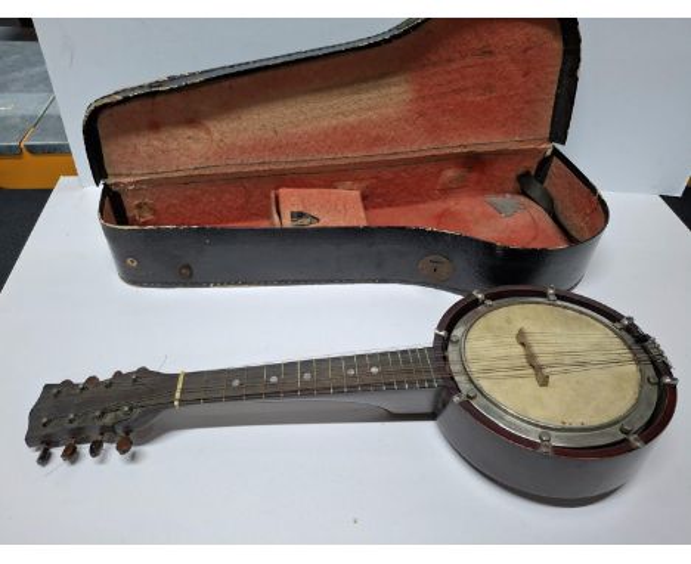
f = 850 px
please estimate depth for the fretboard
Measure in centimeters.
Looks like 77.0cm.
Check which of the instrument case at (355,166) and the banjolele is farther from the camera.
the instrument case
Where along the depth axis is the banjo drum head, counting from the camera, in centimeters?
Looks like 76.6cm.
